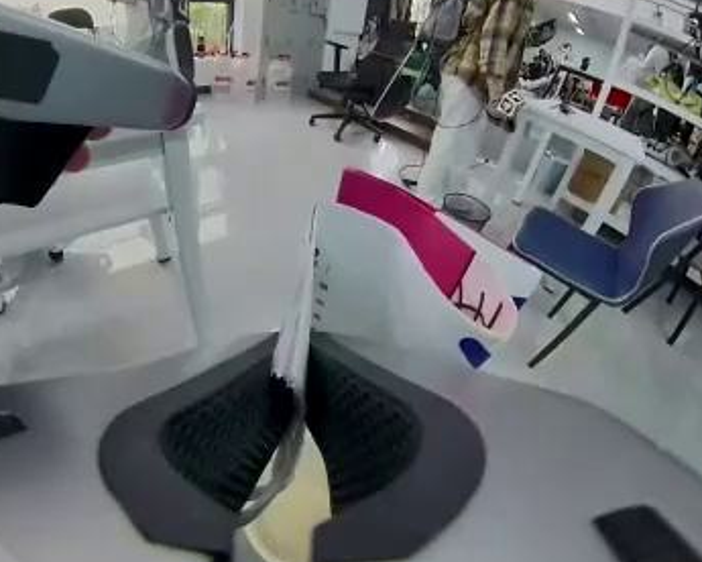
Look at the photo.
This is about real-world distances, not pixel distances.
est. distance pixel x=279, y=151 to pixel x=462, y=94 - 1.3 meters
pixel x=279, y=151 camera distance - 2.0 meters
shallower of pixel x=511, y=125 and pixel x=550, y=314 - pixel x=511, y=125
